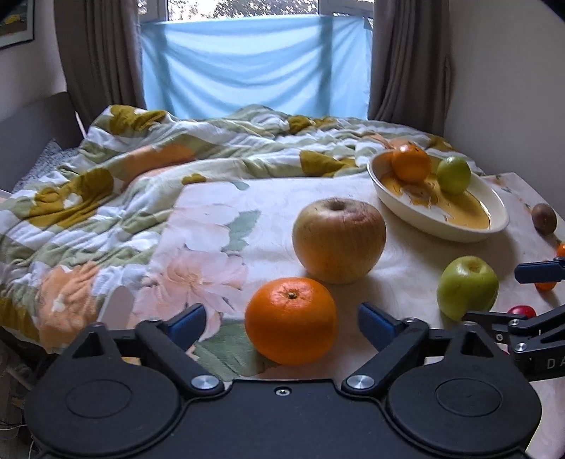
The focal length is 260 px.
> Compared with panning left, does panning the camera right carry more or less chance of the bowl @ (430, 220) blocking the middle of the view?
more
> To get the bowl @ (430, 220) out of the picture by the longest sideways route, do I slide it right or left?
left
